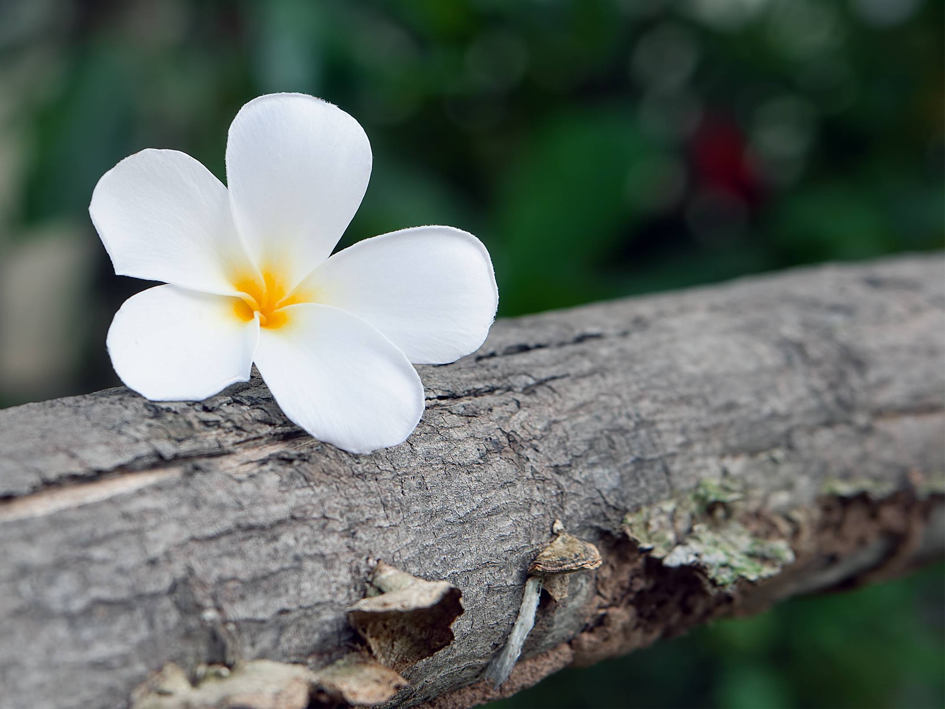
* **more distant: point column 922, row 335 or point column 286, row 529:** point column 922, row 335
* **camera distance difference point column 606, row 384 vs the white petal at column 414, row 290:** 3.3 centimetres
* **measured distance the white frangipani flower at column 287, row 278 to the white petal at column 414, row 290:** 2.2 centimetres
* **the white frangipani flower depth value:** 21.2 centimetres
